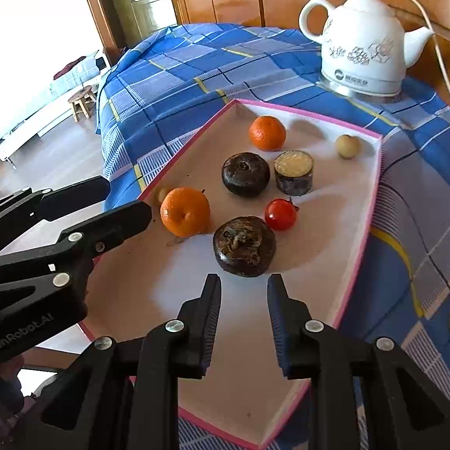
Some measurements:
What's the dark round fruit near (245, 245)'s width? Report lengths in millimeters. Just the number.
46
Who's closer to the camera, the bench cloth near (442, 187) or the dark round fruit near (245, 245)?
dark round fruit
In this picture, how far from the camera is the pink-edged tray near (372, 195)? Report lengths in millimeters. Just the number.
177
What's the range from the camera to the tomato near (280, 214)? Report lengths in millimeters. Just the number.
185
